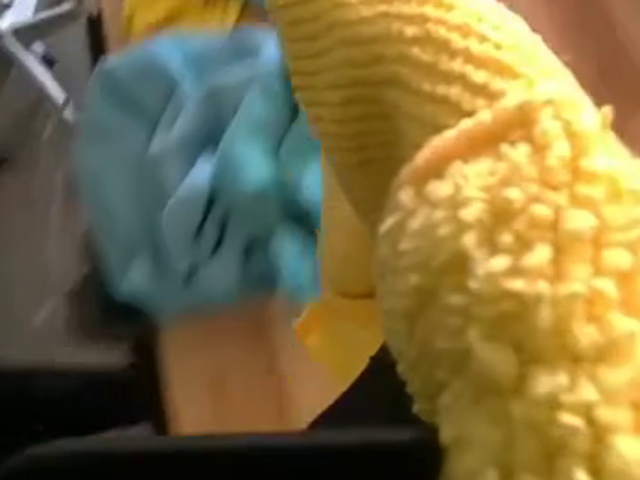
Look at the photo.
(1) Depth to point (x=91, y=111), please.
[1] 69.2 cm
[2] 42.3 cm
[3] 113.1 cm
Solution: [2]
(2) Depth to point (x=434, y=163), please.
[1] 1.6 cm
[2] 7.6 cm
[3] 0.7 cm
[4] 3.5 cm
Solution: [2]
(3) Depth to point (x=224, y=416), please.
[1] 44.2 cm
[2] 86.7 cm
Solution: [1]
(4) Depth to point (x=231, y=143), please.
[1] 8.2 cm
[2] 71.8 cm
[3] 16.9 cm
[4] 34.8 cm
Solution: [4]
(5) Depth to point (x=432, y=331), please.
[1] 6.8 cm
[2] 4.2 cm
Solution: [1]
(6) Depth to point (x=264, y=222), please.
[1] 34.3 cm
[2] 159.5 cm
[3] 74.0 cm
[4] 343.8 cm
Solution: [1]
